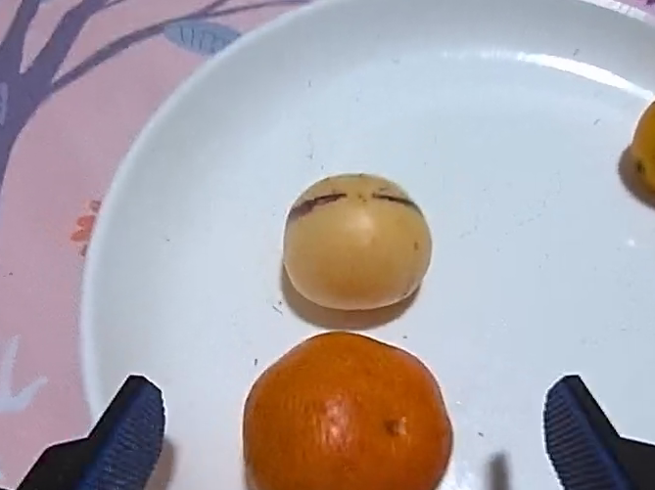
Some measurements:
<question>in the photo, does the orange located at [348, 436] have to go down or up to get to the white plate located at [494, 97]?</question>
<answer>up</answer>
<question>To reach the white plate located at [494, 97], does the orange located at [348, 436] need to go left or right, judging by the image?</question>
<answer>right</answer>
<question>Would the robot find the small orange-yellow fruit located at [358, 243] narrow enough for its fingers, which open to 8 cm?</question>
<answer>yes</answer>
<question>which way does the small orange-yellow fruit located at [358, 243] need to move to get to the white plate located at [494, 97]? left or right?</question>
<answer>right</answer>
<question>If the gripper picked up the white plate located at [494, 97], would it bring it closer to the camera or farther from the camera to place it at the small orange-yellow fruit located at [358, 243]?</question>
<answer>closer</answer>
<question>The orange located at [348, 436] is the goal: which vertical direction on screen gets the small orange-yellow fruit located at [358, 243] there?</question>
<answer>down</answer>
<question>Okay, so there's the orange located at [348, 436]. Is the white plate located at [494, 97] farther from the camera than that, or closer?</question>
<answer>farther</answer>
